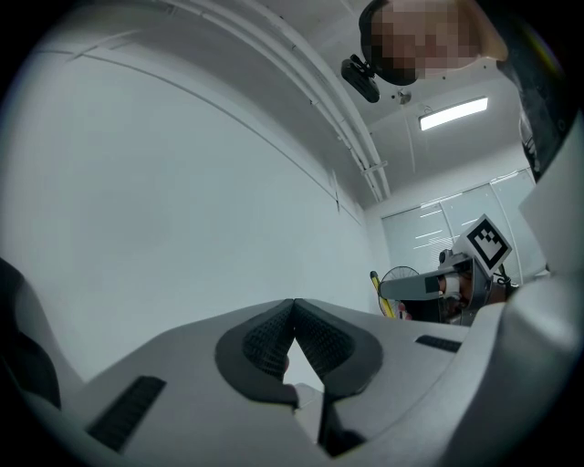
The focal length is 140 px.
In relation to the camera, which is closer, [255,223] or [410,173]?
[255,223]

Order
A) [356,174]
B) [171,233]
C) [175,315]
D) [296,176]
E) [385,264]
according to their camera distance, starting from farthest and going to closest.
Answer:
[356,174], [385,264], [296,176], [171,233], [175,315]

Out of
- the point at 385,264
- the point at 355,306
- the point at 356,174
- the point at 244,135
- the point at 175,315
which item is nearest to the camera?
the point at 175,315

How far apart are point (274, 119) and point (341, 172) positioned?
55.84 inches

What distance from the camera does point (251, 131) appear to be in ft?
2.460

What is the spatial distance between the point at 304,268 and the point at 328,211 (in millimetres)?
670

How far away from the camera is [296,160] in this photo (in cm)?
104.5

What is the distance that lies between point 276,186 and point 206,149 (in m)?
0.418

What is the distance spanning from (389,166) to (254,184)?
2893 mm

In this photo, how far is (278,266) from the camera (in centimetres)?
62.9

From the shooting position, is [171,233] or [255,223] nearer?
[171,233]

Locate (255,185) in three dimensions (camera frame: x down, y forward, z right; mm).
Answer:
(-232, 658, -188)

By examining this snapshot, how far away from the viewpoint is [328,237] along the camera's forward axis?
3.527ft

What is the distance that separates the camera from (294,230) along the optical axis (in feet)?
2.573

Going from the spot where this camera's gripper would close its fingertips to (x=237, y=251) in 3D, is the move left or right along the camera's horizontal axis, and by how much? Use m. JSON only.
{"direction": "left", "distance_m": 0.218}

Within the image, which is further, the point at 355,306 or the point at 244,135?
the point at 355,306

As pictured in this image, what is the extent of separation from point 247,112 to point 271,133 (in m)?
0.237

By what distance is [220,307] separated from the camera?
0.393m

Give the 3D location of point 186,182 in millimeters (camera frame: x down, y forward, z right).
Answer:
(-179, 414, -386)

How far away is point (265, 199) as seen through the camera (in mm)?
685

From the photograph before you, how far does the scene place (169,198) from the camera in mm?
360

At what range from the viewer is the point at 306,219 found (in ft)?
2.983

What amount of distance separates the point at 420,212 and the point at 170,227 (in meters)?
2.885

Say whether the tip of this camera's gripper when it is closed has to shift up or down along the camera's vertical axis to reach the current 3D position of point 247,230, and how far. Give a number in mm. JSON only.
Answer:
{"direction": "up", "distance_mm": 60}

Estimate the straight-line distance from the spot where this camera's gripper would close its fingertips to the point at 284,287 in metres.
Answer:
0.546

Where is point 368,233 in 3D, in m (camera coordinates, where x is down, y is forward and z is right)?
(0.038, 2.233, 1.323)

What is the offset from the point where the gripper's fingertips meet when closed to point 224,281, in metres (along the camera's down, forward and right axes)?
(0.119, 0.325, -0.242)
